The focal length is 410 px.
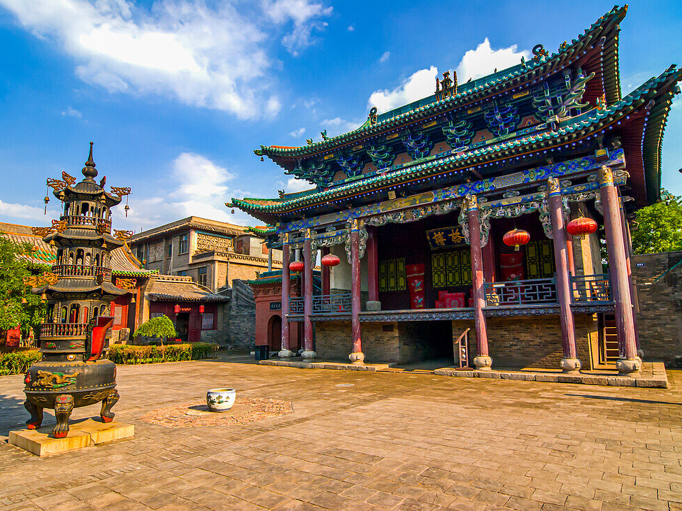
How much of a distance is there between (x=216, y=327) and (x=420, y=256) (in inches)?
692

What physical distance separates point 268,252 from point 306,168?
19067 mm

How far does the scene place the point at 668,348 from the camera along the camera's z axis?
13.1m

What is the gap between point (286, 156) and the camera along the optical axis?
61.6 ft

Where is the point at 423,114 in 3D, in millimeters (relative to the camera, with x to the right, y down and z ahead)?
(3051, -5180, 14987)

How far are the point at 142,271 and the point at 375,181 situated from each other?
17.5 metres

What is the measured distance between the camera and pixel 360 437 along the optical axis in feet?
19.0

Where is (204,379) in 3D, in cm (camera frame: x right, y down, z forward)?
(-419, 384, 1277)

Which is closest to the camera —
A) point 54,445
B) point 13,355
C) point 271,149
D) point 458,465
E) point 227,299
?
point 458,465

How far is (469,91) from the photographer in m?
13.7

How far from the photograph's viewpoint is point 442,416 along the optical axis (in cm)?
690

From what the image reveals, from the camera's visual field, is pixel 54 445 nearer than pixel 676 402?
Yes

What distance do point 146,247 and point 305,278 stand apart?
93.1 ft

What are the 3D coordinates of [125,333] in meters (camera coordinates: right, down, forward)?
(-12.60, 4.55, 24.45)

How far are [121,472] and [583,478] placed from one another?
488cm

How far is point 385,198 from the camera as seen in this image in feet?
49.3

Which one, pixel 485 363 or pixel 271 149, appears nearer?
pixel 485 363

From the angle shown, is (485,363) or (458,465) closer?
(458,465)

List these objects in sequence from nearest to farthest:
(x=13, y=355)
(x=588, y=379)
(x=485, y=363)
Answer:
(x=588, y=379)
(x=485, y=363)
(x=13, y=355)

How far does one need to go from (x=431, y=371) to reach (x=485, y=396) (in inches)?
161

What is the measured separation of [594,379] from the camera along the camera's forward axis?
9.60 m

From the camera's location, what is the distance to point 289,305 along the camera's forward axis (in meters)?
18.0

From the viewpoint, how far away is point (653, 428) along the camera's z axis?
5653mm
